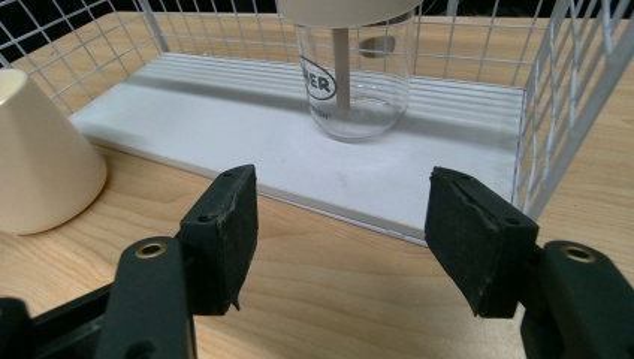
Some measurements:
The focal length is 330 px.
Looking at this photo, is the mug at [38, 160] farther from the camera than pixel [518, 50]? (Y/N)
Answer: N
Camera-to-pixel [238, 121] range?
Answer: 27.1 cm
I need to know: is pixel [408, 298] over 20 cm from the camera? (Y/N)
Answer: N
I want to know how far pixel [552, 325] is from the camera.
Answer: 6.5 cm
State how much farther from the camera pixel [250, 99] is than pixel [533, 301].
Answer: 22.3 cm
